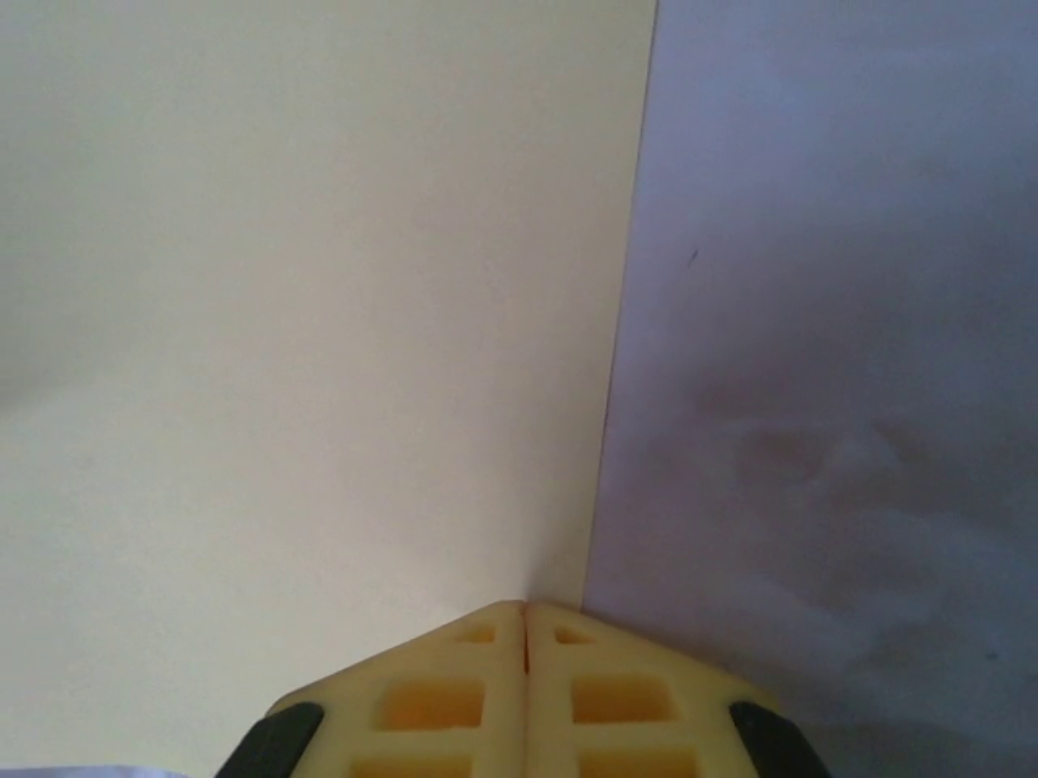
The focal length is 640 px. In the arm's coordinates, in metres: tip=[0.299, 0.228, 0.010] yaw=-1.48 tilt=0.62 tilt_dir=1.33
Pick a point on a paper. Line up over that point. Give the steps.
Paper: at (308, 326)
Going straight down, the gripper lands at: (526, 634)
Offset right in the picture ≈ -0.041 m
Offset up in the picture ≈ 0.042 m
Picture right, in the arm's axes = (cos(yaw), sin(yaw)) = (cos(-1.48), sin(-1.48)) = (0.091, -0.996)
Picture up, in the arm's axes = (-sin(yaw), cos(yaw)) = (0.996, 0.091)
Move = offset right × picture right + offset up × picture up = -0.041 × (0.091, -0.996) + 0.042 × (0.996, 0.091) = (0.038, 0.045) m
New position = tip + move = (0.299, 0.228) + (0.038, 0.045) = (0.337, 0.273) m
Length of the move = √(0.038² + 0.045²) = 0.059 m
Lined up already (within 0.02 m)? 0.059 ≥ 0.02, so no
